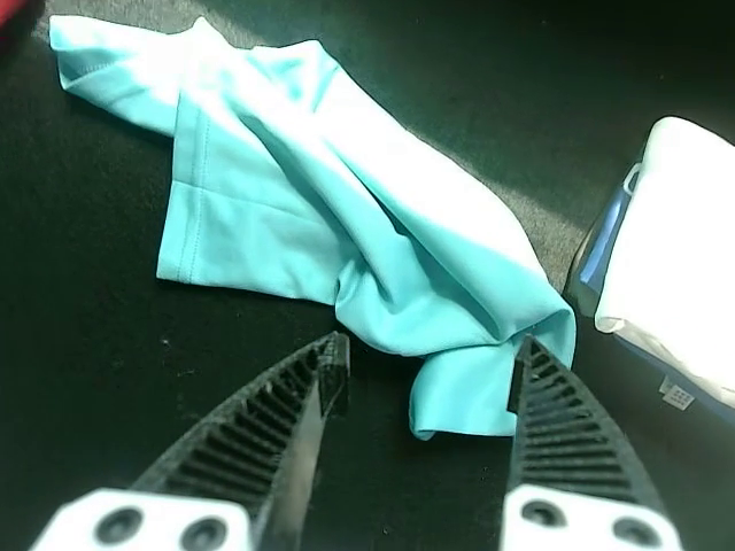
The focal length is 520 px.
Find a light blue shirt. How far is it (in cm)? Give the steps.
Position in the image: (333, 218)
Opposite edges: (229, 287), (383, 109)
Size in pixels = sqrt((383 - 229)^2 + (287 - 109)^2) = 235 px
True size ≈ 14.6 cm
Distance = focal length * true size / size in pixels = 520 * 14.6 / 235 = 32.3 cm
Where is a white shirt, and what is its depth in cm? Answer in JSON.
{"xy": [678, 276], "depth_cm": 27.8}
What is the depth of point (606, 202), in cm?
35.8
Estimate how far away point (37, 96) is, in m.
0.329
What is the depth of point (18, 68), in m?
0.330
